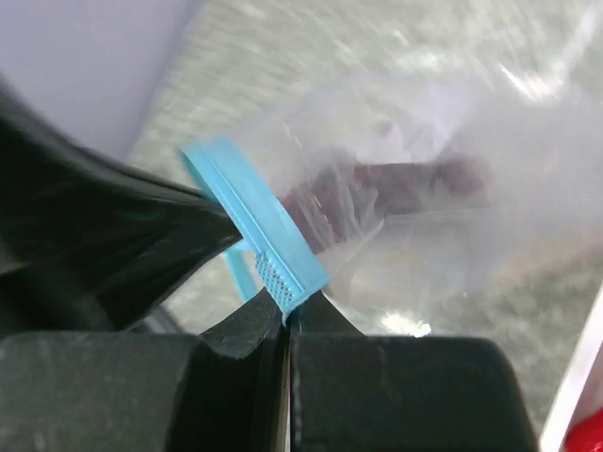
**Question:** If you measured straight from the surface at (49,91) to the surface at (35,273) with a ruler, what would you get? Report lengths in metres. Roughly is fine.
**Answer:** 0.50

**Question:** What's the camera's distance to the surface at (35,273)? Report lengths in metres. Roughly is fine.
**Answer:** 0.11

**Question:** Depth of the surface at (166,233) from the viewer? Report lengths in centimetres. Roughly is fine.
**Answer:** 15

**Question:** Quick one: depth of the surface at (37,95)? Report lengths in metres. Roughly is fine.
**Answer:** 0.49

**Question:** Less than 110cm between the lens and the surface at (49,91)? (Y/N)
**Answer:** Y

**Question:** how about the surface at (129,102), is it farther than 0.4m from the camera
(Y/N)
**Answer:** Y

